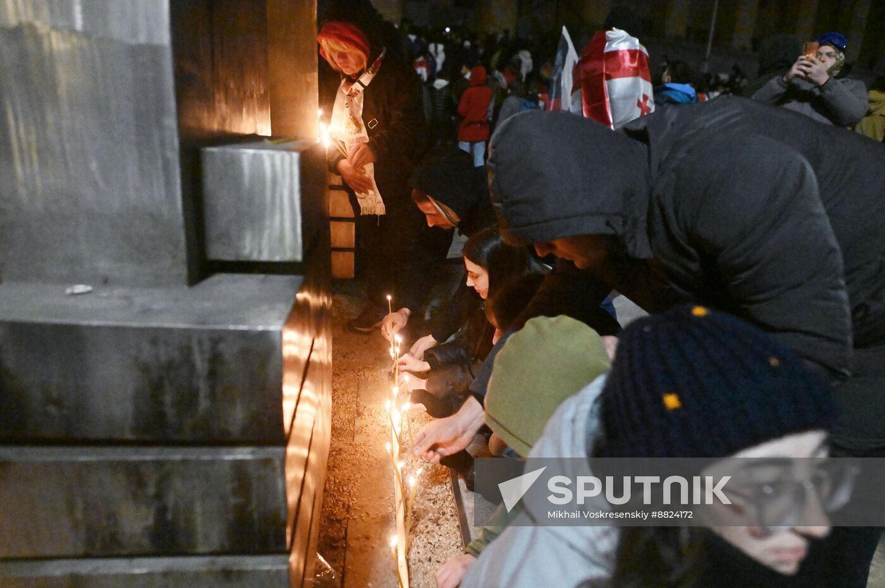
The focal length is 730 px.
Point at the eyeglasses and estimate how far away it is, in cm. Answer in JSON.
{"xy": [792, 492], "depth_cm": 78.2}
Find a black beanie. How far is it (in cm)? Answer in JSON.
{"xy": [705, 388], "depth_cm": 75.0}
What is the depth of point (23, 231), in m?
0.94
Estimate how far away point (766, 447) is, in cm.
75.6
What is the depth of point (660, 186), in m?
1.00
